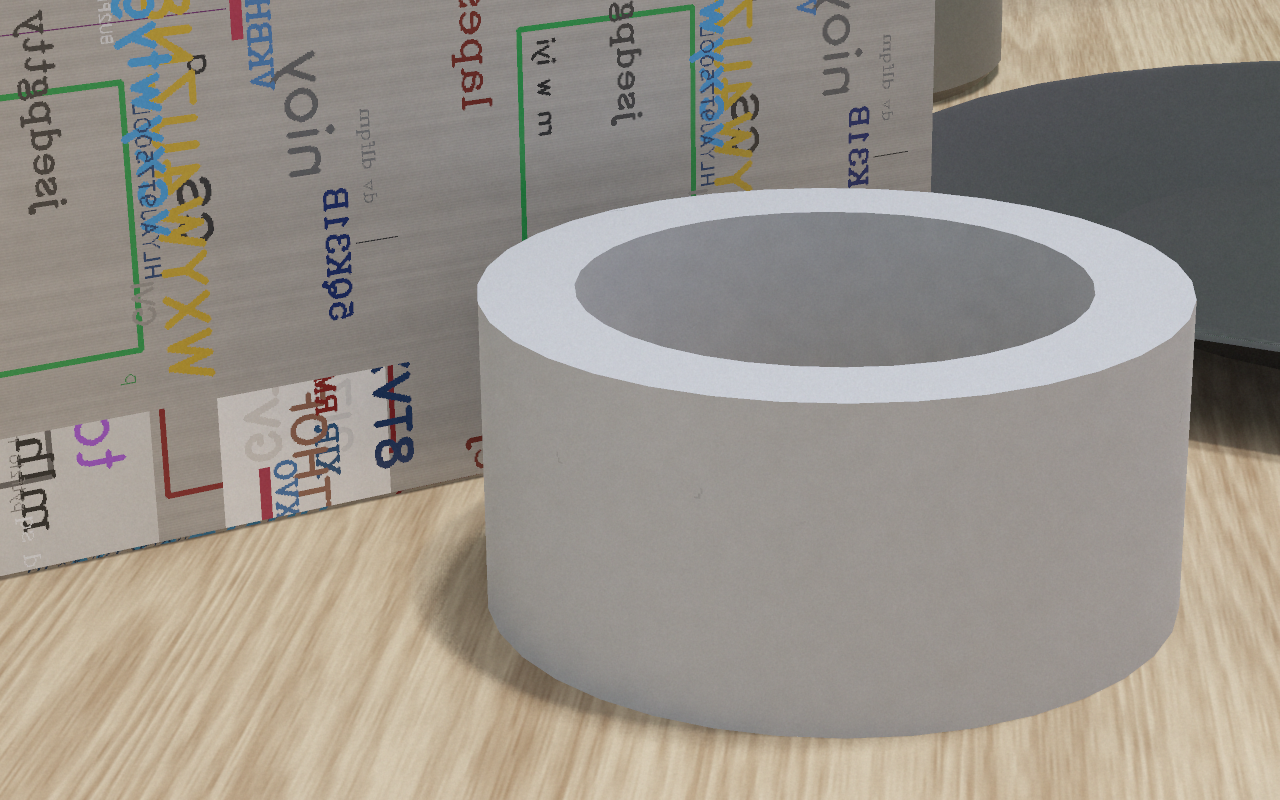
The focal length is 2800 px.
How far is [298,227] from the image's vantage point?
44.0 cm

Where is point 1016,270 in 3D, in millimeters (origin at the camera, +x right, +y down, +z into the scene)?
(58, -20, 434)

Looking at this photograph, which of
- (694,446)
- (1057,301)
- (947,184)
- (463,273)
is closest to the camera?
(694,446)

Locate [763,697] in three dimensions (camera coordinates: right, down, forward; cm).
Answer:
(1.7, 4.0, 37.7)

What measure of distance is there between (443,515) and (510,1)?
8.4cm

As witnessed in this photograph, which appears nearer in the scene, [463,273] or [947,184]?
[463,273]

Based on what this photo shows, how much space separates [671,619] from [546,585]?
23 millimetres

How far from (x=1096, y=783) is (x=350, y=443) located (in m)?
0.15

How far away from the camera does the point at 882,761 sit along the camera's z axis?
0.37 m

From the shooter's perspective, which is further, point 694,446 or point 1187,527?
point 1187,527

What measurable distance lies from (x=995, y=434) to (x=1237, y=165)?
0.28 meters

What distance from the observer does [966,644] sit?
0.38 meters

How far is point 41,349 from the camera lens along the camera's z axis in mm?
424

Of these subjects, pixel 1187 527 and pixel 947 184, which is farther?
pixel 947 184

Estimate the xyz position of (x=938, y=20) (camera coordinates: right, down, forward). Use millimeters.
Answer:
(75, -95, 703)

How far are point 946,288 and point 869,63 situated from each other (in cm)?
5.9

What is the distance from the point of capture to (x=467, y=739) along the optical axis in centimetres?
37.8

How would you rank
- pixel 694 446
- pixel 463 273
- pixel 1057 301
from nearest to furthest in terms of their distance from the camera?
pixel 694 446, pixel 1057 301, pixel 463 273

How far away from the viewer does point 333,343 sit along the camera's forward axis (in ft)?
1.47

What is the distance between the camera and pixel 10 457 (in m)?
0.43

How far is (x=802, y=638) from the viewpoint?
0.37 metres

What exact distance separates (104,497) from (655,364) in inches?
4.18

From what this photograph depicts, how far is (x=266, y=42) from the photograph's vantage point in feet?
1.40
